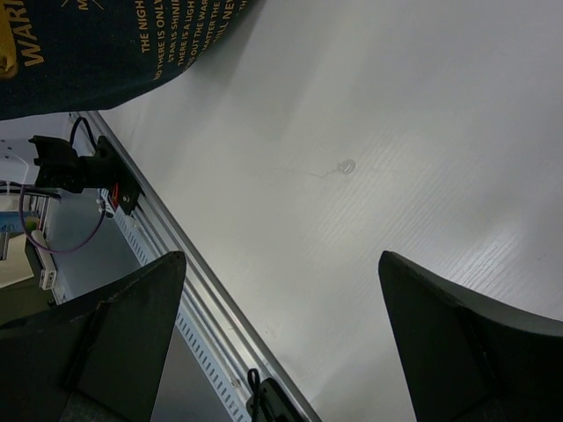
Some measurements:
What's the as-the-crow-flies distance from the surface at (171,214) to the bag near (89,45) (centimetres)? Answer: 30.3 centimetres
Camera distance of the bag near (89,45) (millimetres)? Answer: 326 millimetres
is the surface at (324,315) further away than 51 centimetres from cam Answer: nope
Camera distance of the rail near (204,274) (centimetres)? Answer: 52.5 centimetres
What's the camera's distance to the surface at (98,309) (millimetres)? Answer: 86 millimetres
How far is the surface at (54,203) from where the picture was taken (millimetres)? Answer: 977 millimetres
